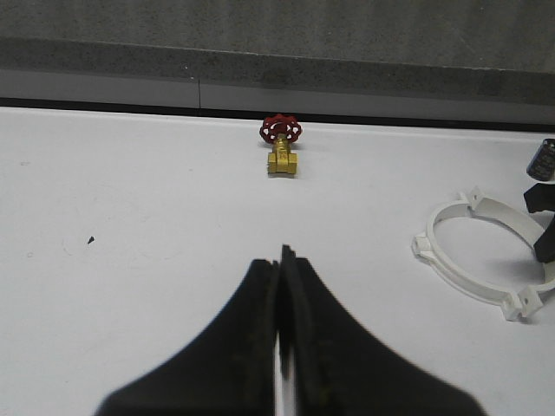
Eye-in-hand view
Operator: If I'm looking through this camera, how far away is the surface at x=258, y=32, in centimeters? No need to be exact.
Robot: 57
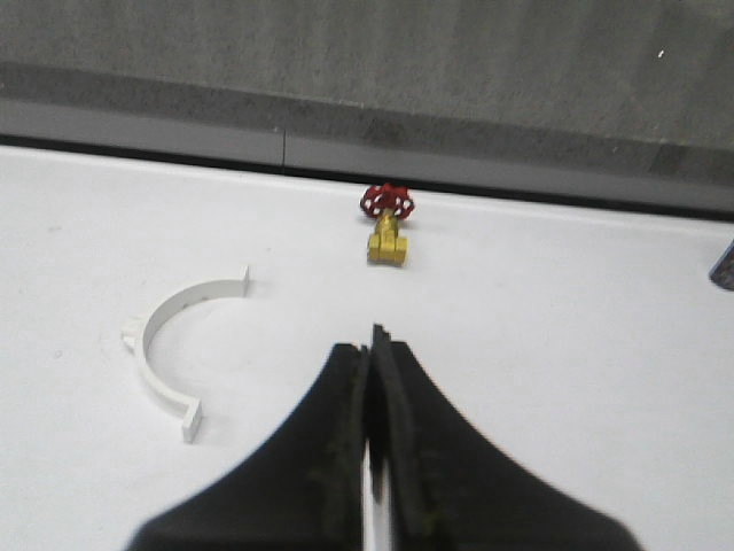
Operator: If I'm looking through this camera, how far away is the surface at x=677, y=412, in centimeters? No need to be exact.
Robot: 43
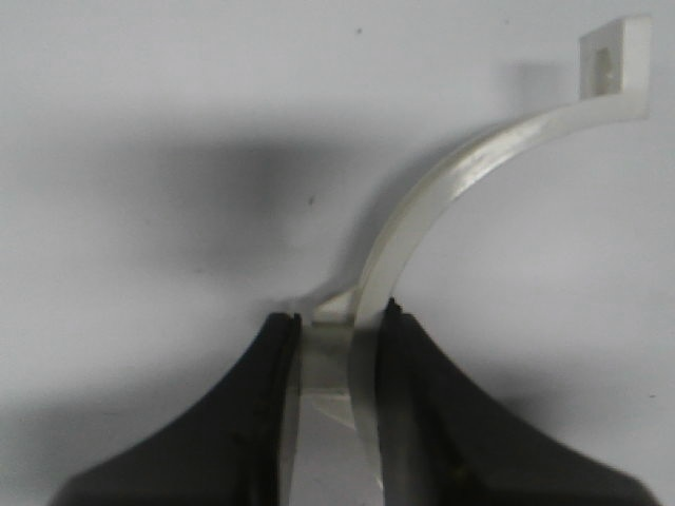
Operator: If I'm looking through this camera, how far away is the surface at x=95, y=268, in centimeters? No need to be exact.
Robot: 13
